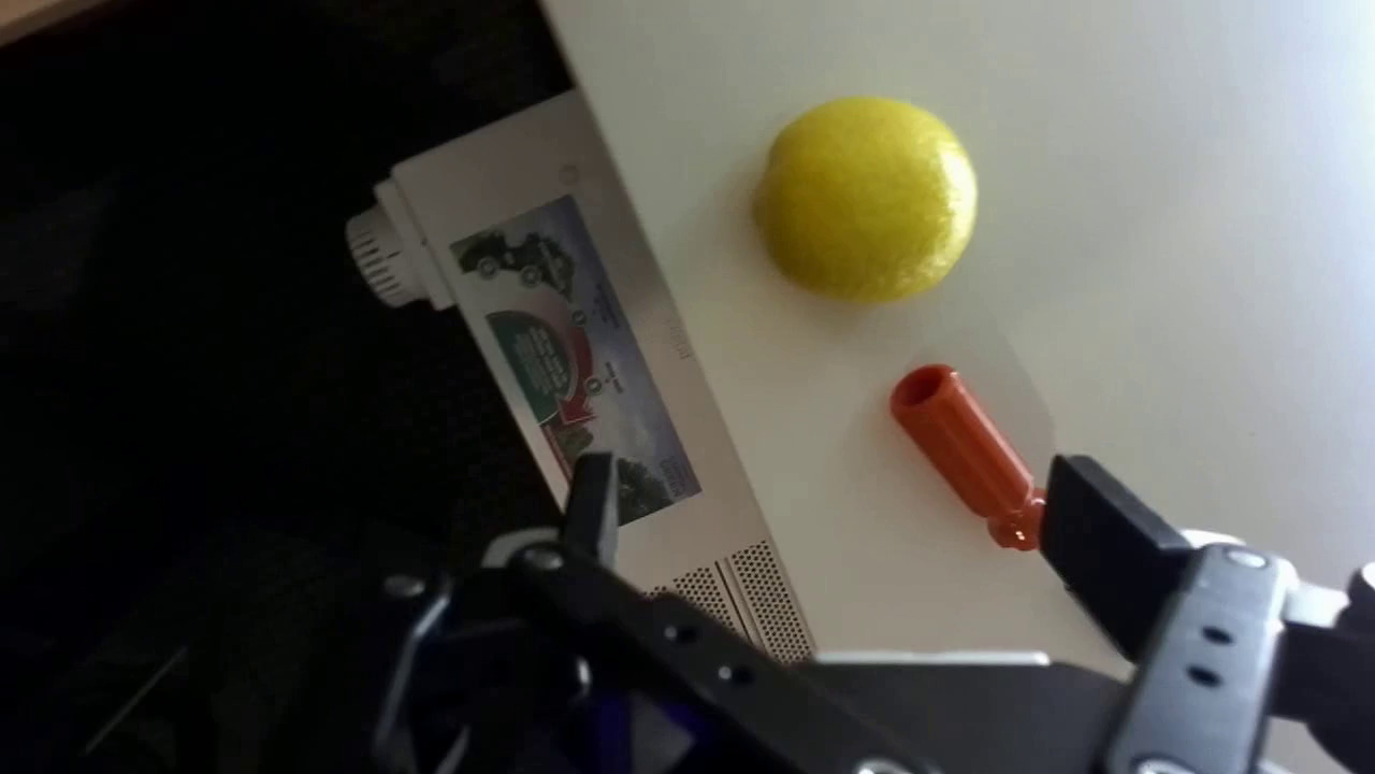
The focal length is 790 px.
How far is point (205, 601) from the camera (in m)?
1.143
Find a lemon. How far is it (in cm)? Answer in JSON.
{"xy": [871, 200], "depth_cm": 25.2}
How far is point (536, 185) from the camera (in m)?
0.442
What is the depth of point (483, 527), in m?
1.165
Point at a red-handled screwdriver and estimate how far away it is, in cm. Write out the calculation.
Location: (961, 456)
Endpoints: (946, 481), (1004, 437)
Size in the image = √((1004 - 946)² + (481 - 437)²) = 73 px
True size ≈ 2.7 cm
Depth = focal length × true size / size in the image = 790 × 2.7 / 73 = 29.2 cm
